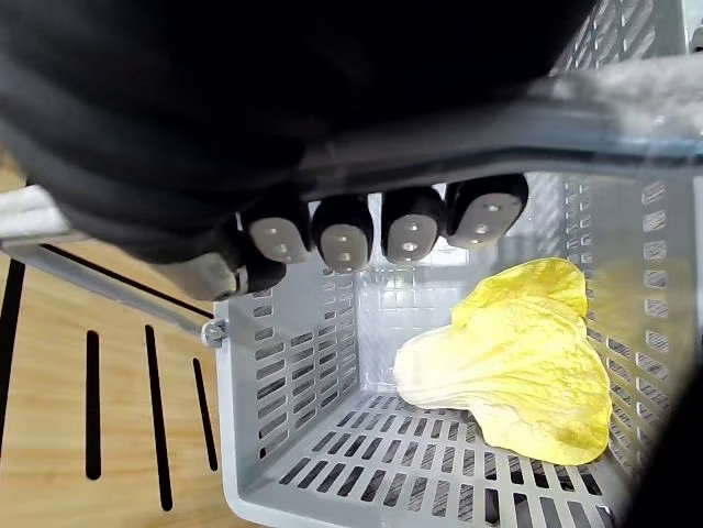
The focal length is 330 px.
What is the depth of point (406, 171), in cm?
6.7
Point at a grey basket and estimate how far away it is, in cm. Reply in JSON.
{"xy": [325, 450], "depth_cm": 26.6}
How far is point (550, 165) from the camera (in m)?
0.06
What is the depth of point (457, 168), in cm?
6.5
